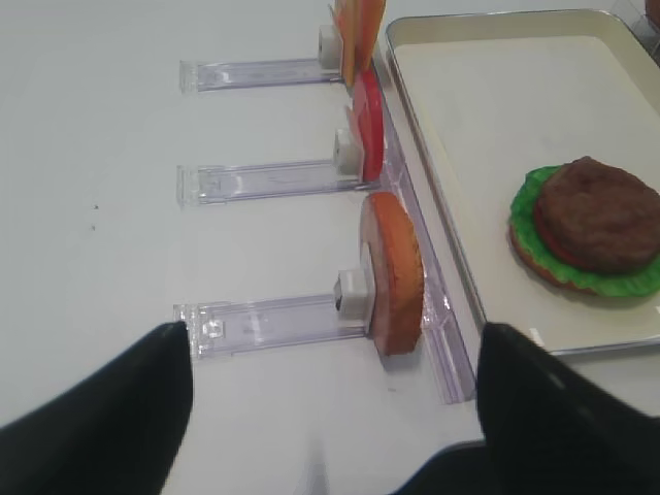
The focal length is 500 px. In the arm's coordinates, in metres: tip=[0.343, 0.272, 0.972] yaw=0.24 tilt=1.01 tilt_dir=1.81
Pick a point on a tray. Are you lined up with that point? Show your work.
Tray: at (517, 93)
Spot straight below the gripper: (331, 490)
Error right in the image: about 0.181 m
Error up in the image: about 0.338 m
Image right, in the arm's axes = (cos(yaw), sin(yaw)) = (cos(0.24), sin(0.24)) = (0.971, 0.238)
Image up, in the arm's axes = (-sin(yaw), cos(yaw)) = (-0.238, 0.971)
Move = error right * image right + error up * image up = 0.181 * (0.971, 0.238) + 0.338 * (-0.238, 0.971) = (0.095, 0.371) m
New position = tip + move = (0.343, 0.272) + (0.095, 0.371) = (0.438, 0.643) m
Length of the move = sqrt(0.095^2 + 0.371^2) = 0.383 m
Lined up (within 0.02 m)? 0.383 >= 0.02, so no
